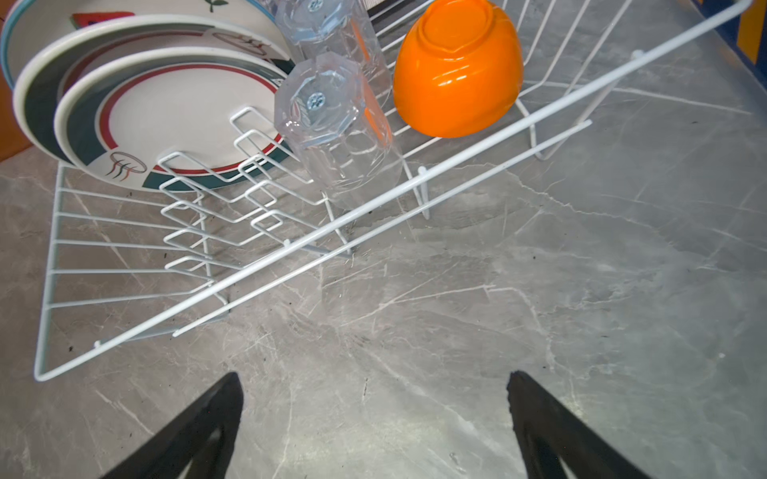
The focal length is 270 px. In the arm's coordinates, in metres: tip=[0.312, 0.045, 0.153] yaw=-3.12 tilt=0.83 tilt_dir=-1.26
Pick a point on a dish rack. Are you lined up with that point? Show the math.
Dish rack: at (227, 232)
Spot straight below the gripper: (422, 350)
Error right in the image ≈ -0.220 m
Error up in the image ≈ 0.119 m
Image right, in the arm's axes = (cos(yaw), sin(yaw)) = (cos(-3.12), sin(-3.12)) = (-1.000, -0.022)
Image up, in the arm's axes = (-sin(yaw), cos(yaw)) = (0.022, -1.000)
Move = error right × image right + error up × image up = -0.220 × (-1.000, -0.022) + 0.119 × (0.022, -1.000) = (0.223, -0.114) m
Goal = tip + move = (0.312, 0.045) + (0.223, -0.114) = (0.535, -0.069) m
Length of the move = √(0.223² + (-0.114)²) = 0.250 m
Lined up (within 0.02 m)? 0.250 ≥ 0.02, so no
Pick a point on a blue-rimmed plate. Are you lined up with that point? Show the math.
Blue-rimmed plate: at (60, 22)
Spot straight below the gripper: (422, 350)
Error right in the image ≈ -0.194 m
Error up in the image ≈ 0.190 m
Image right, in the arm's axes = (cos(yaw), sin(yaw)) = (cos(-3.12), sin(-3.12)) = (-1.000, -0.022)
Image up, in the arm's axes = (-sin(yaw), cos(yaw)) = (0.022, -1.000)
Move = error right × image right + error up × image up = -0.194 × (-1.000, -0.022) + 0.190 × (0.022, -1.000) = (0.198, -0.186) m
Goal = tip + move = (0.312, 0.045) + (0.198, -0.186) = (0.510, -0.141) m
Length of the move = √(0.198² + (-0.186)²) = 0.272 m
Lined up (within 0.02 m)? 0.272 ≥ 0.02, so no
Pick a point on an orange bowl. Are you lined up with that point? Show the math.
Orange bowl: at (459, 68)
Spot straight below the gripper: (422, 350)
Error right in the image ≈ 0.049 m
Error up in the image ≈ 0.194 m
Image right, in the arm's axes = (cos(yaw), sin(yaw)) = (cos(-3.12), sin(-3.12)) = (-1.000, -0.022)
Image up, in the arm's axes = (-sin(yaw), cos(yaw)) = (0.022, -1.000)
Move = error right × image right + error up × image up = 0.049 × (-1.000, -0.022) + 0.194 × (0.022, -1.000) = (-0.045, -0.195) m
Goal = tip + move = (0.312, 0.045) + (-0.045, -0.195) = (0.267, -0.150) m
Length of the move = √((-0.045)² + (-0.195)²) = 0.200 m
Lined up (within 0.02 m)? 0.200 ≥ 0.02, so no
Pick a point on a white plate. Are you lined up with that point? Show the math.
White plate: at (155, 103)
Spot straight below the gripper: (422, 350)
Error right in the image ≈ -0.169 m
Error up in the image ≈ 0.166 m
Image right, in the arm's axes = (cos(yaw), sin(yaw)) = (cos(-3.12), sin(-3.12)) = (-1.000, -0.022)
Image up, in the arm's axes = (-sin(yaw), cos(yaw)) = (0.022, -1.000)
Move = error right × image right + error up × image up = -0.169 × (-1.000, -0.022) + 0.166 × (0.022, -1.000) = (0.173, -0.162) m
Goal = tip + move = (0.312, 0.045) + (0.173, -0.162) = (0.485, -0.117) m
Length of the move = √(0.173² + (-0.162)²) = 0.237 m
Lined up (within 0.02 m)? 0.237 ≥ 0.02, so no
